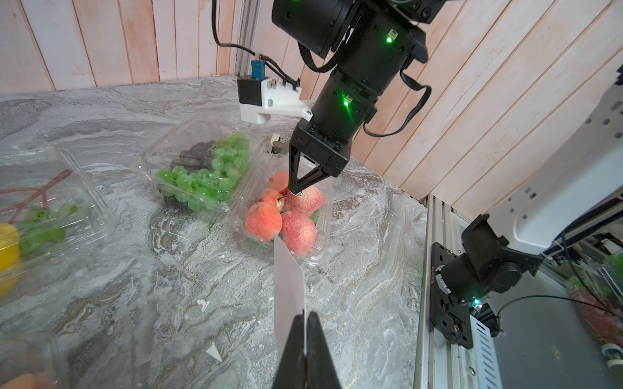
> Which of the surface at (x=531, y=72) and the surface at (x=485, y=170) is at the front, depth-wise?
the surface at (x=531, y=72)
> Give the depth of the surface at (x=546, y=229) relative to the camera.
about 29 cm
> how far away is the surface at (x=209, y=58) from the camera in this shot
about 63 cm
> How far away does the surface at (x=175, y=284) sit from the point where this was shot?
about 25 cm
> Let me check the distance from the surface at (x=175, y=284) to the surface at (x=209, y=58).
about 62 cm
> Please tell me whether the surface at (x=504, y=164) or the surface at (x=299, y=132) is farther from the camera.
the surface at (x=504, y=164)
